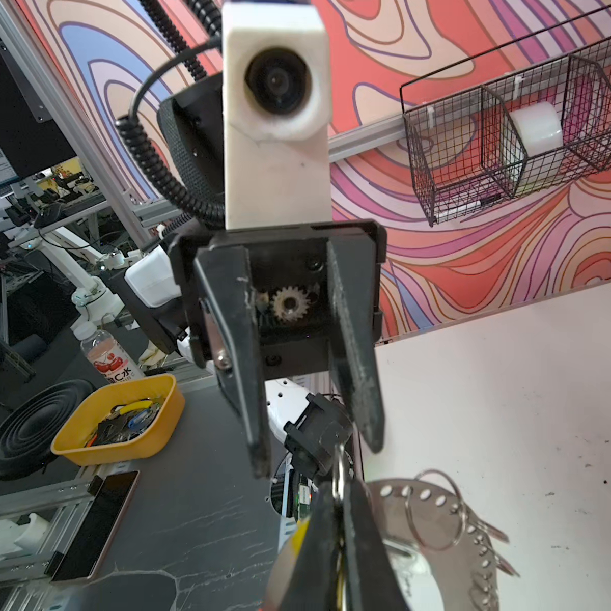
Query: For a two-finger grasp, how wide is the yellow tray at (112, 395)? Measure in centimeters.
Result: It measures about 25.7 cm.
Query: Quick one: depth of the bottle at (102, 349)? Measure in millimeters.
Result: Around 771 mm.
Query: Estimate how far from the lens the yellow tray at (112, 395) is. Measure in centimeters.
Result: Depth: 77.9 cm.
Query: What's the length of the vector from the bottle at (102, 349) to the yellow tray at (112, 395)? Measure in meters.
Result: I get 0.102 m.
